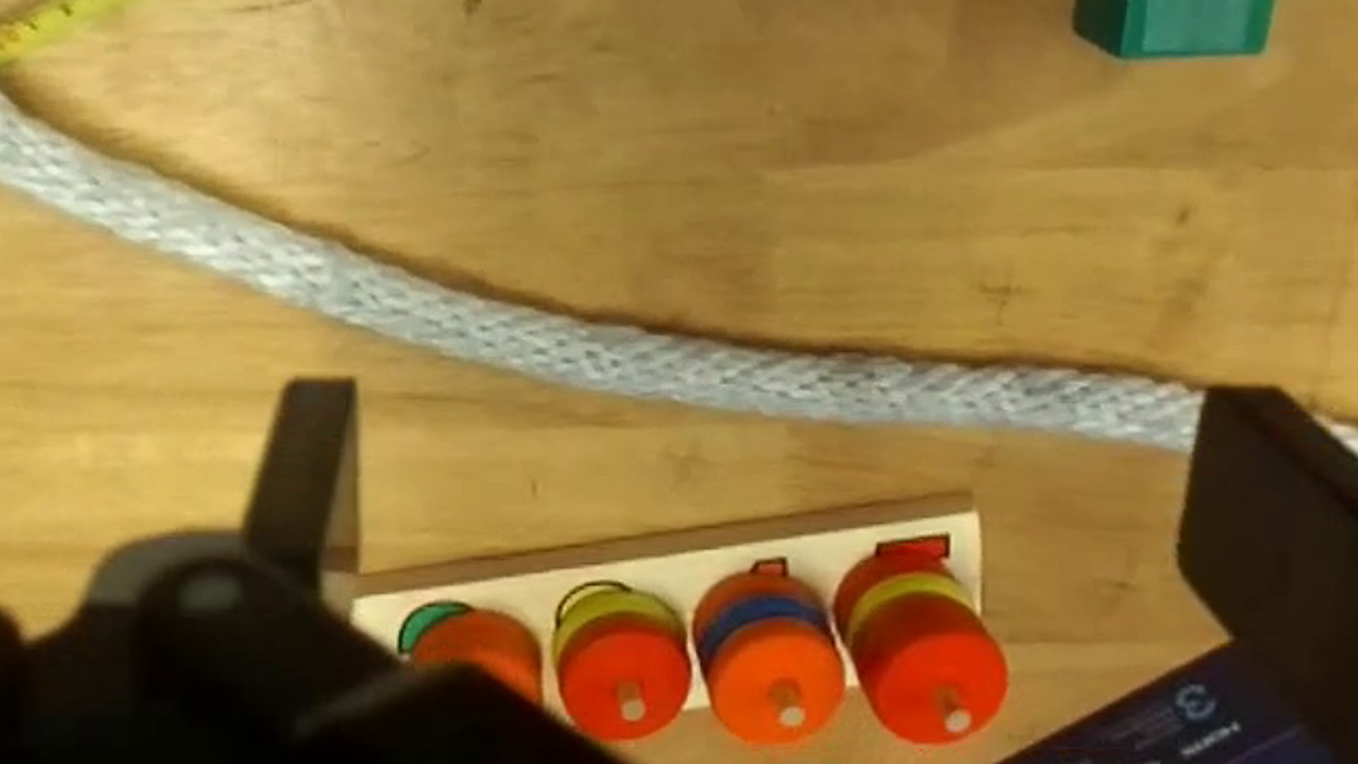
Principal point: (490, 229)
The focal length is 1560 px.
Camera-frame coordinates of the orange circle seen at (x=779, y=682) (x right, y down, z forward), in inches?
(3.1, 4.8, 16.5)

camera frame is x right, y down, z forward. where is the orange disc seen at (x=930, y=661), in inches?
(4.6, 4.5, 16.2)

